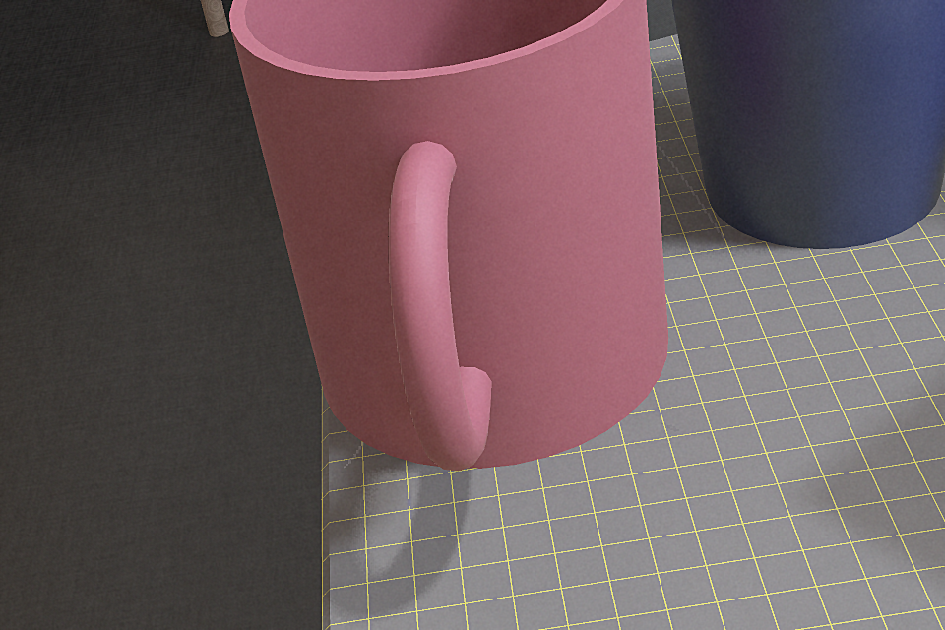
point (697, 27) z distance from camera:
0.33 m
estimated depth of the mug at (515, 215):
0.27 m
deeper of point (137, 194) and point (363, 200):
Point (137, 194)
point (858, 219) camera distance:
0.34 m
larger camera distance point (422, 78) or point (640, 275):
Point (640, 275)
